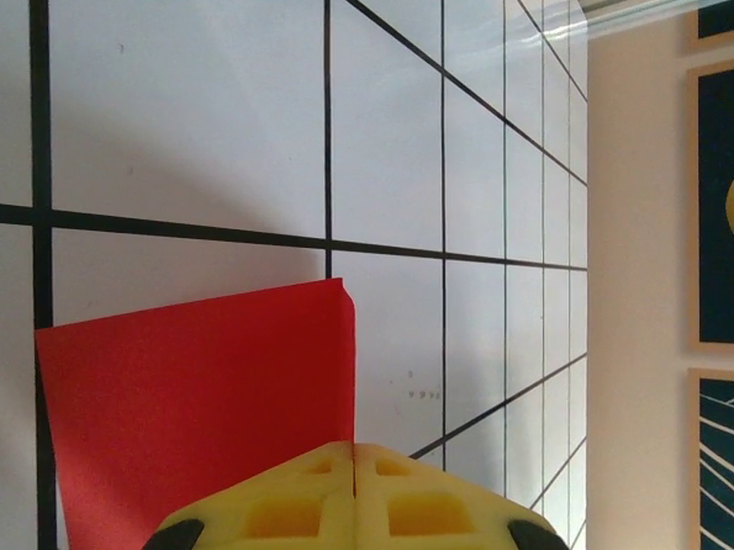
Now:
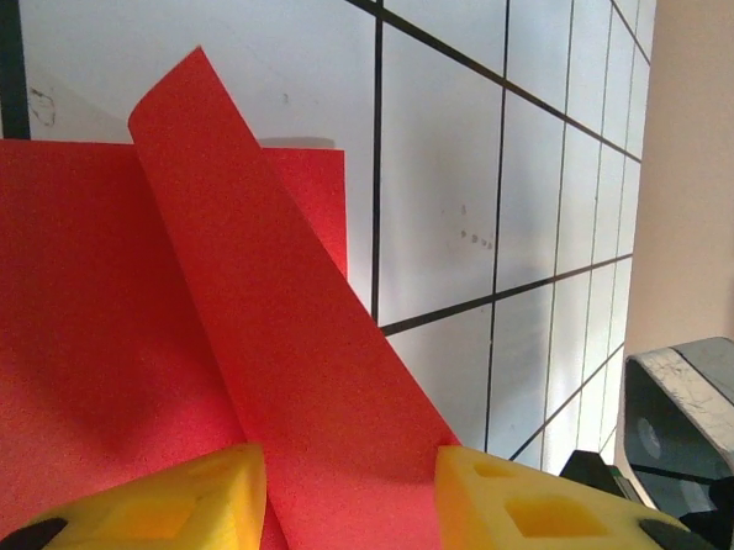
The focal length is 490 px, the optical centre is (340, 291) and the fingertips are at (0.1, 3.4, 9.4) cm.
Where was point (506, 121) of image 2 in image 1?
[447, 285]
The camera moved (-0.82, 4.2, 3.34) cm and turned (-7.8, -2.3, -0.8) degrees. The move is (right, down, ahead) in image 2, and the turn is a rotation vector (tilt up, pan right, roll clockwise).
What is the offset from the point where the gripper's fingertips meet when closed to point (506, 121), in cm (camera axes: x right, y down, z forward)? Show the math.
Same point in image 1: (447, 285)
Lens distortion: small
Corrected for the turn = (447, 285) rotated by (7.8, 2.3, 0.8) degrees = (470, 219)
Disparity in y = 219 − 121 = 98 px
Pixels from centre = 219 − 291 = -72 px
Depth = (focal length × move down − pixels from centre × move ahead) ÷ disparity = (490 × 4.2 − (-72) × 3.34) ÷ 98 = (2058 − (-240.48)) ÷ 98 = 2298.48 ÷ 98 = 23.5 cm
Right of the camera = (x − centre x) × depth ÷ focal length = (506 − 340) × 23.5 ÷ 490 = 8.0 cm
Down from the camera = (y − centre y) × depth ÷ focal length = (121 − 291) × 23.5 ÷ 490 = -8.2 cm
Offset = (right, down, depth) − fingertips = (8.0, -8.2, 23.5) − (0.1, 3.4, 9.4) = (7.9, -11.6, 14.1) cm
Would closing now pinch that exact spot? no
